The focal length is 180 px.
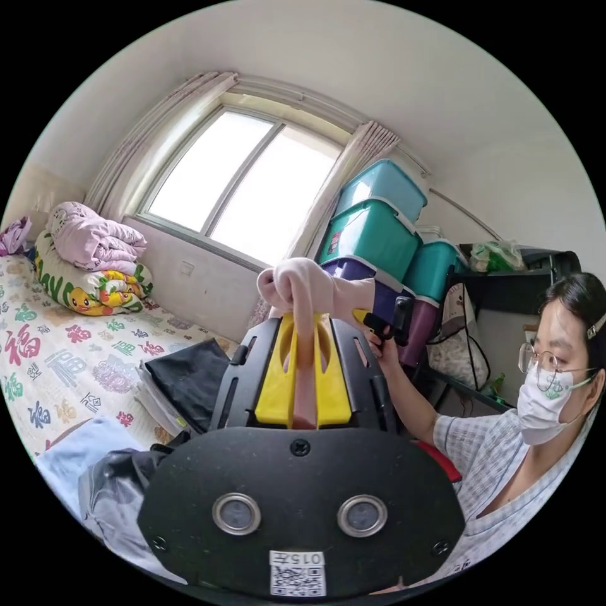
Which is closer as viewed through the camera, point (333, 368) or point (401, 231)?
point (333, 368)

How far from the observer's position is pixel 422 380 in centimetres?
79.4

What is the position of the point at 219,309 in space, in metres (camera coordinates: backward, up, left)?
(-1.242, -0.005, 0.653)

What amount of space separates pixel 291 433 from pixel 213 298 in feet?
4.470

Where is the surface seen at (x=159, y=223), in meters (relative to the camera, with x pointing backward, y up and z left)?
(-1.069, 0.711, 1.225)

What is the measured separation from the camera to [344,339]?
0.318 ft

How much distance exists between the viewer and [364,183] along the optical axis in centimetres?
84.4

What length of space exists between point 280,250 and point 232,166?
0.956m

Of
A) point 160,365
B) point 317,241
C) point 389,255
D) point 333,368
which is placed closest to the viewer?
point 333,368

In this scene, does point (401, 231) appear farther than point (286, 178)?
No

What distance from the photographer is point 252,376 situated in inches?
2.98

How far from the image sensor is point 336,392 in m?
0.070

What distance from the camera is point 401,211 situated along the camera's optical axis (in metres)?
0.778

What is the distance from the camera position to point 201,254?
1154 mm

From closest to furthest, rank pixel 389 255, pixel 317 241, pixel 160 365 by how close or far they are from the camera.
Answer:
pixel 160 365, pixel 389 255, pixel 317 241

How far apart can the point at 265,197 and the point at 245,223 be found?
288mm

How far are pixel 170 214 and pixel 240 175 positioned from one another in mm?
756

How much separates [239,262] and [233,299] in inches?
11.01

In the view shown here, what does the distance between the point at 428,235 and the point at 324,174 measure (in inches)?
41.81

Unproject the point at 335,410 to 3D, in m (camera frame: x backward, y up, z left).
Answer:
(-0.063, -0.040, -0.012)

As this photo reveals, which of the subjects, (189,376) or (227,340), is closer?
(189,376)

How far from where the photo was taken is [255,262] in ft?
4.350

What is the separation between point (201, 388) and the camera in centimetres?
48.0
